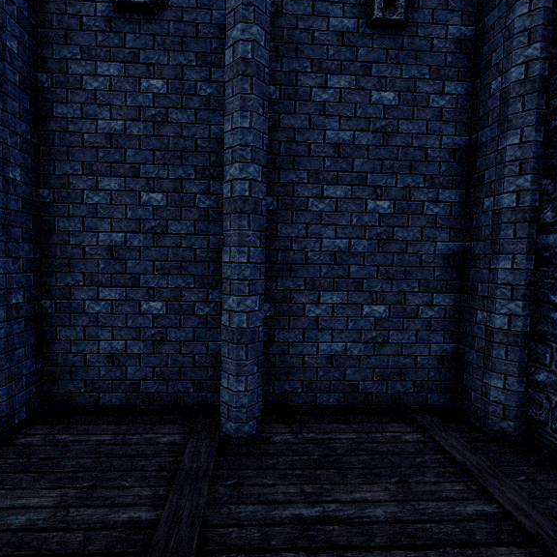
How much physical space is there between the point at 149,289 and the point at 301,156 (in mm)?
2817

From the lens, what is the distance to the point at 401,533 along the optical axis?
2.50 metres

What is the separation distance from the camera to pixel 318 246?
174 inches

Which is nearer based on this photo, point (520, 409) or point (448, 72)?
point (520, 409)

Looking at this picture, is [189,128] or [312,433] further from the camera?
[189,128]

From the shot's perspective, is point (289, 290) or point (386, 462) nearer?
point (386, 462)

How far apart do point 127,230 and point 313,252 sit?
103 inches

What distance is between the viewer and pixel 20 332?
150 inches

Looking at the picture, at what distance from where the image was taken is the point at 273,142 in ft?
14.1

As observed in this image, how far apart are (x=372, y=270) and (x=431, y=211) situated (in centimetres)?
120

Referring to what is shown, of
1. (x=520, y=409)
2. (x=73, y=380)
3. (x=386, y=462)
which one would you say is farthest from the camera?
(x=73, y=380)

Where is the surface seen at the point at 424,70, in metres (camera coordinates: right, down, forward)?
(2.03, -2.92, 4.39)

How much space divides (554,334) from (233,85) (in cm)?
457

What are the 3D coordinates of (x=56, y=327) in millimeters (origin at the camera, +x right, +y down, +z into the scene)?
(-3074, 676, 4204)

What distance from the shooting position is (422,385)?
4648 millimetres

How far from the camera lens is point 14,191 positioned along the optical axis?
3.65 metres

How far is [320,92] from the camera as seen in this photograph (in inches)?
169

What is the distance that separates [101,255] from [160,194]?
1166 mm

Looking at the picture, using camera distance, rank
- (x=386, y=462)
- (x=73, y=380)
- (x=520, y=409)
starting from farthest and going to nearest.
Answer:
(x=73, y=380) → (x=520, y=409) → (x=386, y=462)

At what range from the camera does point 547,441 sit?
142 inches

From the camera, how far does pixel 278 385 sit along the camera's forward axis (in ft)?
14.7

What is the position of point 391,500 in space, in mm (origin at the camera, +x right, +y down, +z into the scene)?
(1031, 2041, 2864)

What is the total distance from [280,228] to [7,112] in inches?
138
